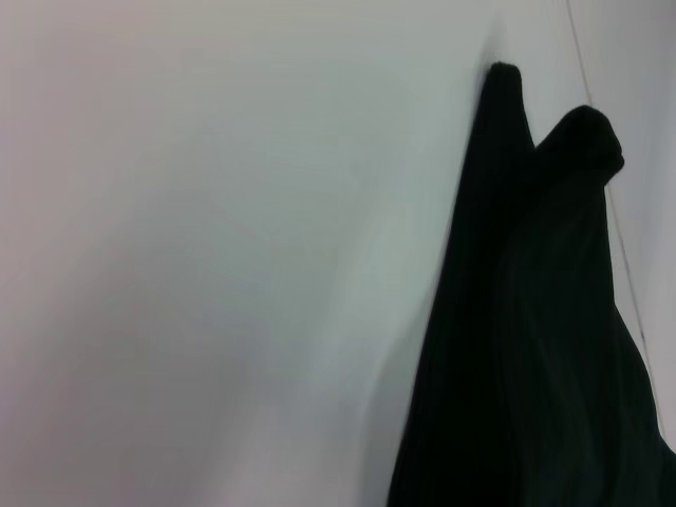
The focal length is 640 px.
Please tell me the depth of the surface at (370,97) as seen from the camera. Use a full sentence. Looking through the camera, the surface at (370,97) is about 7.5 inches away.
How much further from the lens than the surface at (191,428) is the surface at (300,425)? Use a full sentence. Along the optical axis, the surface at (300,425) is offset behind the surface at (191,428) by 1.2 inches.
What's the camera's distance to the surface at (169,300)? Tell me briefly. The surface at (169,300) is at a depth of 4.9 inches.
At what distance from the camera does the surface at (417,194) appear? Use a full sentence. Relative to the camera, the surface at (417,194) sits at a depth of 8.6 inches.
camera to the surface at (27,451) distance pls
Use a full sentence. Along the camera's viewing axis, the surface at (27,451) is 3.9 inches out.
